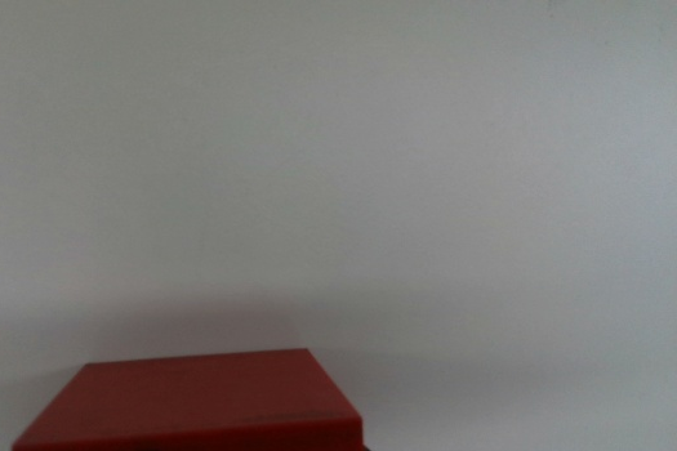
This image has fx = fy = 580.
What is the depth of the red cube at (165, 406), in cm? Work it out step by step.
Actual size ~ 5.5 cm
Edge pixels: (48, 406), (351, 406)
Apparent size = 351 - 48 = 303 px
Depth = focal length * actual size / apparent size = 580 * 5.5 / 303 = 10.5 cm
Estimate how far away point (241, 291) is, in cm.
13.3
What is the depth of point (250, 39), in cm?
12.8
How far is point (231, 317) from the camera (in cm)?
13.4
